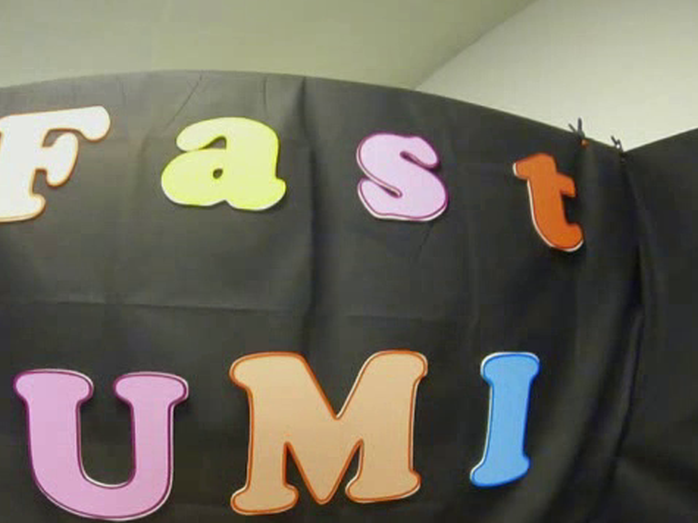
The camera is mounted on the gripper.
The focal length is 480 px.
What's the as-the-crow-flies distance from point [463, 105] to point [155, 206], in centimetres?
74 centimetres
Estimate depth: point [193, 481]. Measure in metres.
0.66 metres
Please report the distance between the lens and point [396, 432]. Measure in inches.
30 inches
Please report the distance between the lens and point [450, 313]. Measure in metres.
0.86 metres
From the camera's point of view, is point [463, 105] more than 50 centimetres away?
yes
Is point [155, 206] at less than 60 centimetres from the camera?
no
